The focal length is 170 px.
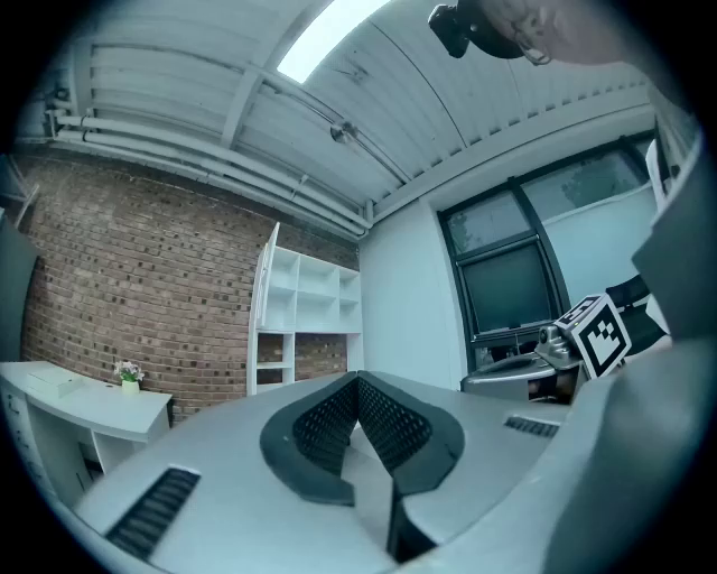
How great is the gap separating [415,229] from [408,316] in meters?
0.981

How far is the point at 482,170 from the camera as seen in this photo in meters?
1.296

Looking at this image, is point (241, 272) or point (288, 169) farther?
point (288, 169)

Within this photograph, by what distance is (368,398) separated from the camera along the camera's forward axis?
8.1 cm

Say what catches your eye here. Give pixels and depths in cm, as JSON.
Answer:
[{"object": "door", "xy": [268, 269], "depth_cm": 89.5}]

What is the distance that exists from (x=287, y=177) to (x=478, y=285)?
2.106 m

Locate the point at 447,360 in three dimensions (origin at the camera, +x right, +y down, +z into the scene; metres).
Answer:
(0.778, 0.649, 1.319)

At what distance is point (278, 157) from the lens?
1.411 meters

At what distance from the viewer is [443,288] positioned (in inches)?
57.75

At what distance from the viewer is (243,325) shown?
120.5 centimetres

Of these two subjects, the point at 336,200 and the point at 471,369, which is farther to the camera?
the point at 336,200

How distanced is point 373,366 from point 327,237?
1.693 m

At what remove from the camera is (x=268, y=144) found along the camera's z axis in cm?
124.9

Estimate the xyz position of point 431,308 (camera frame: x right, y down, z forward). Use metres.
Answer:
(0.691, 0.211, 1.523)

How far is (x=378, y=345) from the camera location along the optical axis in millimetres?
1880

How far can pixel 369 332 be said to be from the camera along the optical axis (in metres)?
2.013

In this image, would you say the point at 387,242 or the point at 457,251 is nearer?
the point at 457,251

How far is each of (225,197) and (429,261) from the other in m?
2.120
